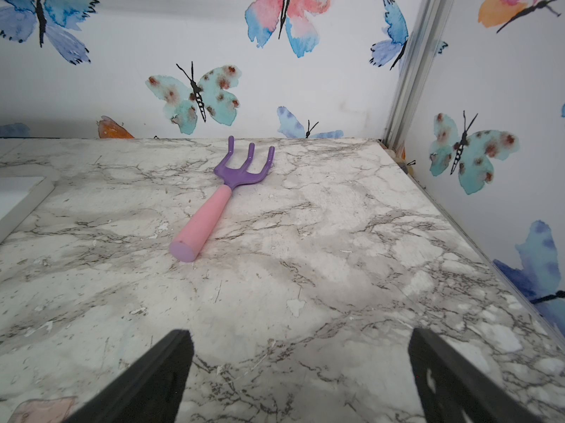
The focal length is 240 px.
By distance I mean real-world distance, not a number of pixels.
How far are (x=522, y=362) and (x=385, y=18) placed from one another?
0.462 meters

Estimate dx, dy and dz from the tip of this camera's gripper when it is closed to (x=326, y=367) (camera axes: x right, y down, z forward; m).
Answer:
(0.027, 0.056, 0.076)

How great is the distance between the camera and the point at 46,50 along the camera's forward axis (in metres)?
0.373

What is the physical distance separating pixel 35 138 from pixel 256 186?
1.372ft

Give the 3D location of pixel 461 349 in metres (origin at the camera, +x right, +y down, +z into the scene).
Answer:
(0.143, 0.103, 0.182)

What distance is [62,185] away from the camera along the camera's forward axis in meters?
0.313

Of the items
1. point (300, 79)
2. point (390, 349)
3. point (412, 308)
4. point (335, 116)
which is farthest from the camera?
point (335, 116)

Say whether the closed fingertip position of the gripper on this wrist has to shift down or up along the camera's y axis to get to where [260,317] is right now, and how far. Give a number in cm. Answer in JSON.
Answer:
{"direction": "down", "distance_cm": 3.1}

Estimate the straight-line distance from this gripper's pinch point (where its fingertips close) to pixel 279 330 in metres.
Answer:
0.102

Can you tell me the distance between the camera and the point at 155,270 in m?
0.226

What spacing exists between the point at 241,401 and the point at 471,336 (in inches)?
7.40

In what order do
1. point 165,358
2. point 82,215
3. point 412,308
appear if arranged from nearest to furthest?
point 165,358
point 412,308
point 82,215

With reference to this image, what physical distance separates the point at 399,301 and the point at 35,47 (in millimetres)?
583

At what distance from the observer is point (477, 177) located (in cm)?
35.0

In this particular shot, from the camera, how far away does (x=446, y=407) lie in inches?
2.98

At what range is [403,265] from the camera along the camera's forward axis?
24.1cm

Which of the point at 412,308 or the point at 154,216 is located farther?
the point at 154,216

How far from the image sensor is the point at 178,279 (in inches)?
8.67

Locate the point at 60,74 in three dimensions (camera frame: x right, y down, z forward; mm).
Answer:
(-347, -200, 390)

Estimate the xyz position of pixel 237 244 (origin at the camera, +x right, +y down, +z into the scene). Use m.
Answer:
(-0.046, 0.032, 0.253)

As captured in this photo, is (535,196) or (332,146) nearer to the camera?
(535,196)

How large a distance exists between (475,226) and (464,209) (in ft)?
0.103

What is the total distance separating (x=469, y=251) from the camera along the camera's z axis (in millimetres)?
258

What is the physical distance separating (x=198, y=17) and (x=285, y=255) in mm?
366

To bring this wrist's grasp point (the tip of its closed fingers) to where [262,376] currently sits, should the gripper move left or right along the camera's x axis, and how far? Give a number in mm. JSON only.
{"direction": "left", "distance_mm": 19}

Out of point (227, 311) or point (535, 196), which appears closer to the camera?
point (227, 311)

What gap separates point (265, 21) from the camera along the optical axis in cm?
37.6
